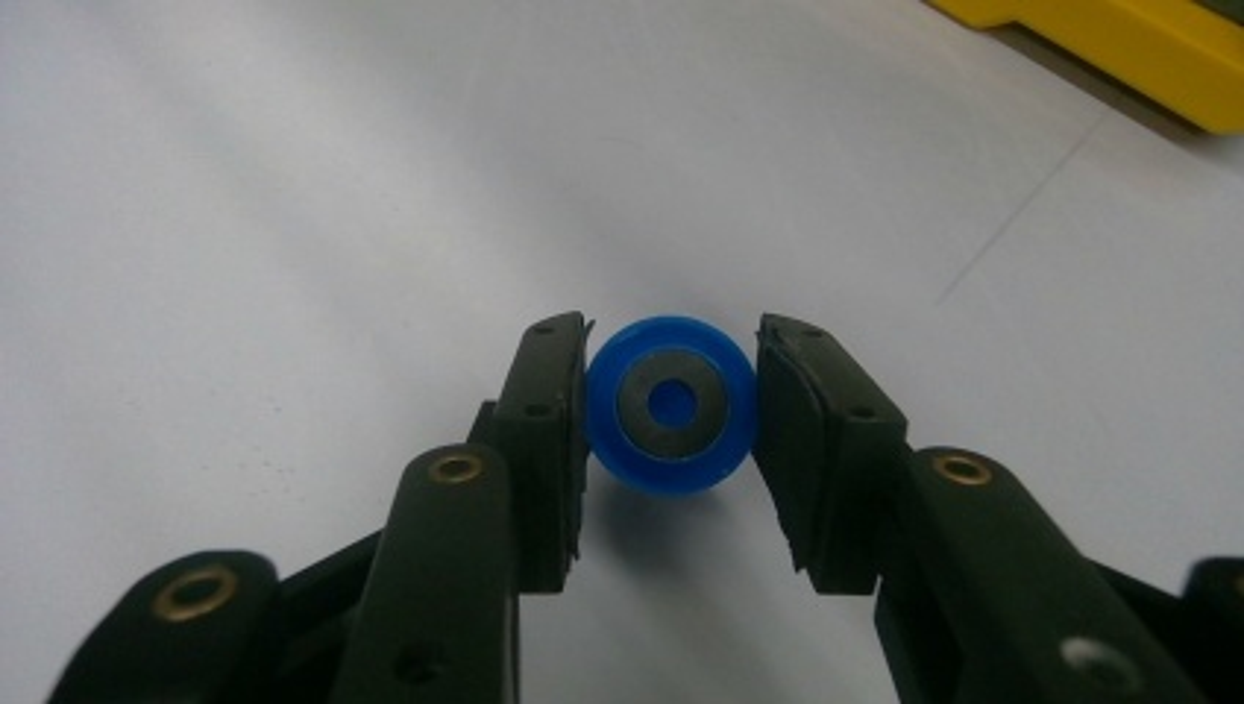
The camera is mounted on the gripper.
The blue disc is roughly 2 centimeters across.
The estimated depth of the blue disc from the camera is 9 centimeters.
